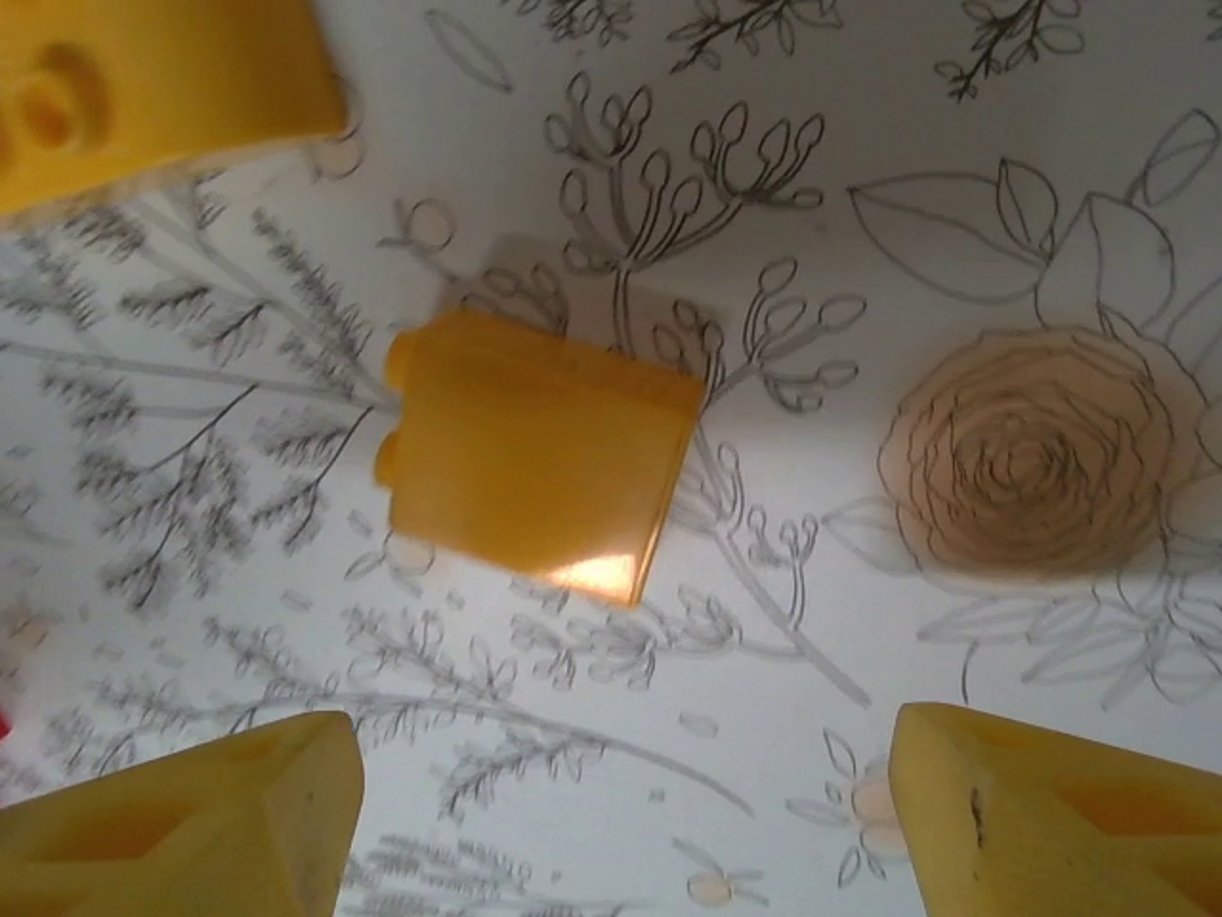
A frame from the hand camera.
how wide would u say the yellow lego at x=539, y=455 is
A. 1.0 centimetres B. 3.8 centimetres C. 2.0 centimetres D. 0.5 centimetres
B
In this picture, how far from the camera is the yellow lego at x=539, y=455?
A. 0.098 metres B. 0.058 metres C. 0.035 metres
A
